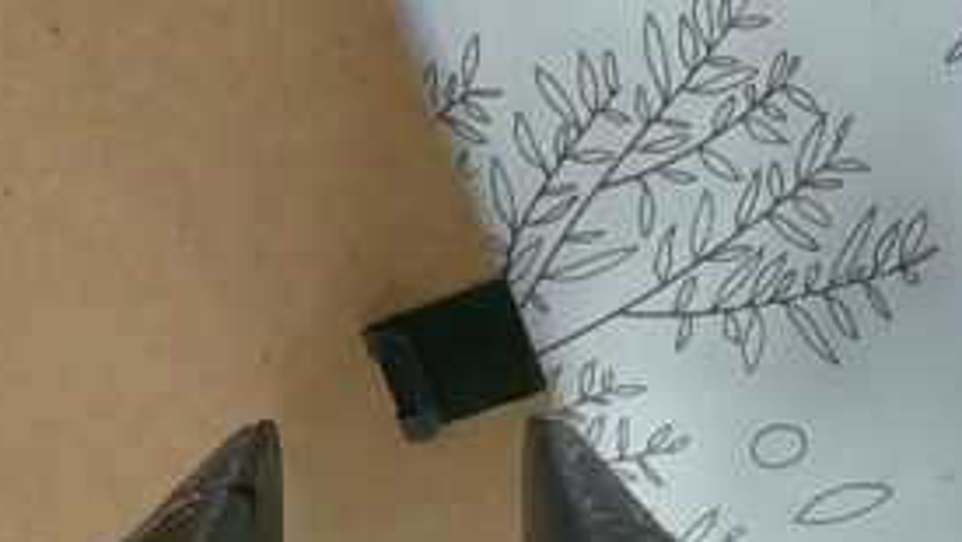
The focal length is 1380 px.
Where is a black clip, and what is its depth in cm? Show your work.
Location: (453, 358)
Opposite edges: (389, 385), (522, 331)
Span in pixels = √((522 − 389)² + (385 − 331)²) = 144 px
Real span ≈ 1.7 cm
Distance = focal length × real span / span in pixels = 1380 × 1.7 / 144 = 16.3 cm
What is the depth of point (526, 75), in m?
0.151
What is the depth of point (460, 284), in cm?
15.8
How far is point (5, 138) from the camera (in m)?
0.154
